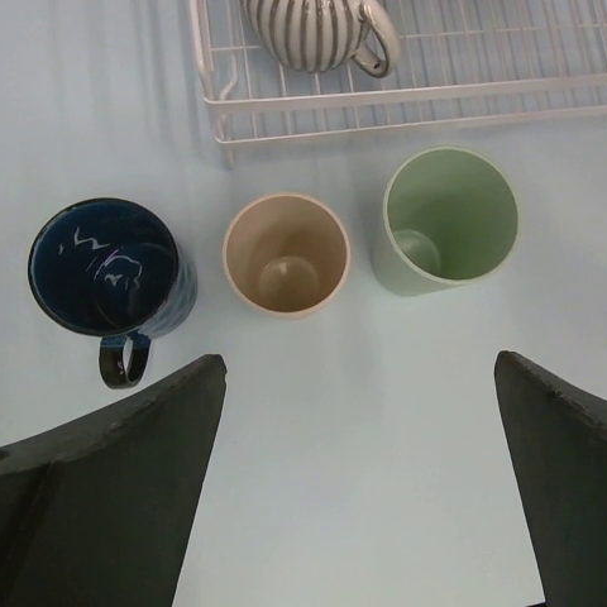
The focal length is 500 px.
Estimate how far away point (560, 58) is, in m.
0.470
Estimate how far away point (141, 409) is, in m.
0.099
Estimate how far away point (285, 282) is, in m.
0.403
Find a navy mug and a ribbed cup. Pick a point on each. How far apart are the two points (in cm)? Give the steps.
Navy mug: pixel (110, 268), depth ≈ 37.6 cm
Ribbed cup: pixel (310, 28), depth ≈ 33.1 cm
Offset in the image plane ≈ 22.4 cm
Depth offset = 37.6 - 33.1 = 4.5 cm
Straight-line distance = sqrt(offset in the image plane^2 + depth offset^2) = sqrt(22.4^2 + 4.5^2) = 22.8 cm
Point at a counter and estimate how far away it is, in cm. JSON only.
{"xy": [373, 531], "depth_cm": 38.3}
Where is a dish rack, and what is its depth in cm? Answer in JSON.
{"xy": [525, 51], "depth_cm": 46.5}
